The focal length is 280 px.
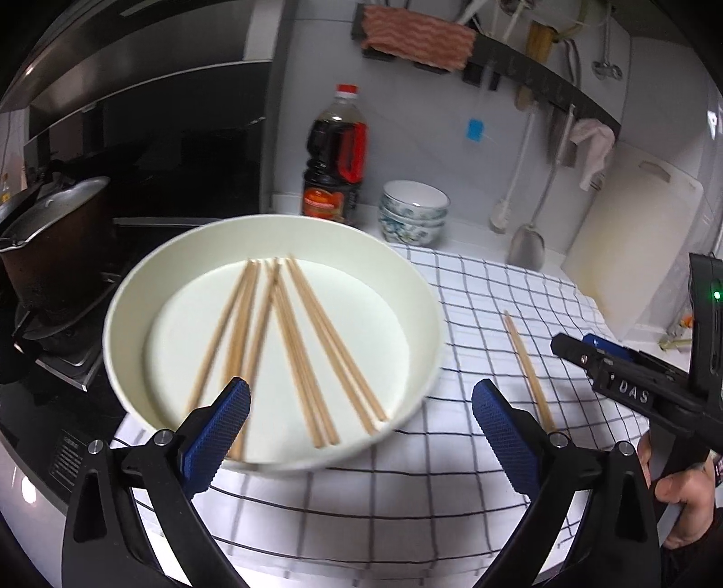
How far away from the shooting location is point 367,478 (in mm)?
182

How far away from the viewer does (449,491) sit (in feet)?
0.59

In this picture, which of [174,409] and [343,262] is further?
[343,262]

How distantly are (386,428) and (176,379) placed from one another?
0.18m

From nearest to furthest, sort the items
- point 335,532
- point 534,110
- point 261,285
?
point 335,532 < point 261,285 < point 534,110

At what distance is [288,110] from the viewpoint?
40.6 cm

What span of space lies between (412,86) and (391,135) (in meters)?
0.11

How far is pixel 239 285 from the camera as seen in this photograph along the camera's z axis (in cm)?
28.8

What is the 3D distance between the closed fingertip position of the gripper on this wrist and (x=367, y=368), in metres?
0.11

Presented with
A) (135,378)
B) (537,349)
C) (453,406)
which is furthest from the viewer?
(537,349)

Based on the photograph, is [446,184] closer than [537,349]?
No

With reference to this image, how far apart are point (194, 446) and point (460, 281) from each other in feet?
1.38

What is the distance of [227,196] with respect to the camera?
0.42 meters

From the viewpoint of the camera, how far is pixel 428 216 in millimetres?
418

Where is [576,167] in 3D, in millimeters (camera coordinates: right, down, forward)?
(490, -308, 434)

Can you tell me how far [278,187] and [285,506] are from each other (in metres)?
0.53

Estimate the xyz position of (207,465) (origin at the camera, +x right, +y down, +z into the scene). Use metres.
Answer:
(-0.049, 0.051, 0.066)

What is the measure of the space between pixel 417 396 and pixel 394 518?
101 millimetres

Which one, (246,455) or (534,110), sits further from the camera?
(534,110)

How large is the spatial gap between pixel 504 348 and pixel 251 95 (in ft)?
1.71

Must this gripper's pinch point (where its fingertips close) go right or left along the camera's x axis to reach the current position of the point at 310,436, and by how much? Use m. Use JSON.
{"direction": "left", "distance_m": 0.037}

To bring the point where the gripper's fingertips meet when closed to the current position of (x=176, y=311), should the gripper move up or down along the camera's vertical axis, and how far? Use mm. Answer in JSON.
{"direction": "up", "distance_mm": 26}

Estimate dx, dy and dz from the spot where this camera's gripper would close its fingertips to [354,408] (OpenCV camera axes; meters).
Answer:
(-0.005, 0.048, 0.075)

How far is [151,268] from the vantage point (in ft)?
0.72

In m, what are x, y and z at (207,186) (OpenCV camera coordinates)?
(-0.276, -0.208, 0.409)

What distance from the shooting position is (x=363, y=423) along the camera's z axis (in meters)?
0.20

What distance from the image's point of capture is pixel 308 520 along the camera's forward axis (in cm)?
14.7
